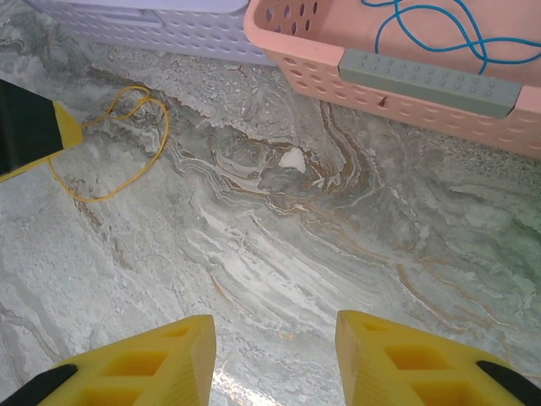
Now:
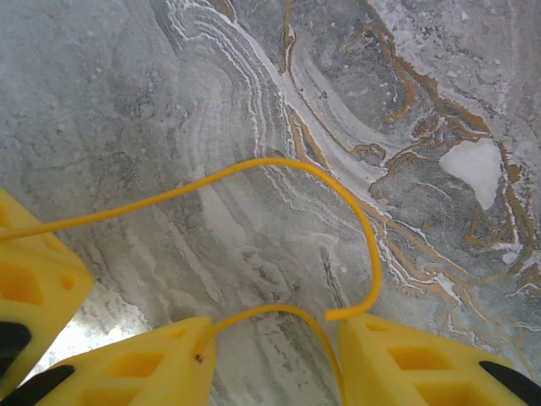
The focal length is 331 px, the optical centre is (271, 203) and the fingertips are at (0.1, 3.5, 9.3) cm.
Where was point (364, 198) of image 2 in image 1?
[257, 191]
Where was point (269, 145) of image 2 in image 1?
[219, 190]
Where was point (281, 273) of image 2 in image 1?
[239, 230]
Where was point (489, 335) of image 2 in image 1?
[325, 217]
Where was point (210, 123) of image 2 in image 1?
[199, 193]
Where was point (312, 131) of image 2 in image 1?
[231, 178]
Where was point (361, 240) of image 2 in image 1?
[262, 206]
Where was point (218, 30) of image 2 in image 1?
[192, 163]
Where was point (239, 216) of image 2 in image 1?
[219, 218]
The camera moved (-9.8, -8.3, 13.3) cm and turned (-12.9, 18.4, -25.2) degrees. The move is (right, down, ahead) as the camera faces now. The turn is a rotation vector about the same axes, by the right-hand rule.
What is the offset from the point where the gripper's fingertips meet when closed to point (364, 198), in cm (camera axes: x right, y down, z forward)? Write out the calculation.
In image 1: (257, 191)
Lens distortion: small
With the camera's turn undone = (257, 191) rotated by (12.9, -18.4, 25.2) degrees = (171, 83)
Disparity in x = 171 − 364 = -193 px
Pixels from centre = 171 − 271 = -100 px
Depth = (focal length × move right − pixels from centre × move ahead) / disparity = (331 × (-9.8) − (-100) × 13.3) / (-193) = (-3243.8 − (-1330)) / (-193) = -1913.8 / (-193) = 9.9 cm
Right of the camera = (x − centre x) × depth / focal length = (364 − 271) × 9.9 / 331 = 2.8 cm
Down from the camera = (y − centre y) × depth / focal length = (198 − 203) × 9.9 / 331 = -0.1 cm
From the fingertips = (right, down, depth) − fingertips = (2.8, -0.1, 9.9) − (0.1, 3.5, 9.3) = (2.7, -3.6, 0.6) cm
Between the fingers? no
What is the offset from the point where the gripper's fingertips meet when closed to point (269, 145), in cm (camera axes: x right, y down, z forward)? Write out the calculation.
In image 1: (219, 190)
Lens distortion: small
With the camera's turn undone = (219, 190) rotated by (12.9, -18.4, 25.2) degrees = (129, 59)
Disparity in x = 129 − 269 = -140 px
Pixels from centre = 129 − 271 = -142 px
Depth = (focal length × move right − pixels from centre × move ahead) / disparity = (331 × (-9.8) − (-142) × 13.3) / (-140) = (-3243.8 − (-1888.6)) / (-140) = -1355.2 / (-140) = 9.7 cm
Right of the camera = (x − centre x) × depth / focal length = (269 − 271) × 9.7 / 331 = -0.1 cm
Down from the camera = (y − centre y) × depth / focal length = (145 − 203) × 9.7 / 331 = -1.7 cm
From the fingertips = (right, down, depth) − fingertips = (-0.1, -1.7, 9.7) − (0.1, 3.5, 9.3) = (-0.2, -5.2, 0.4) cm
Between the fingers? no
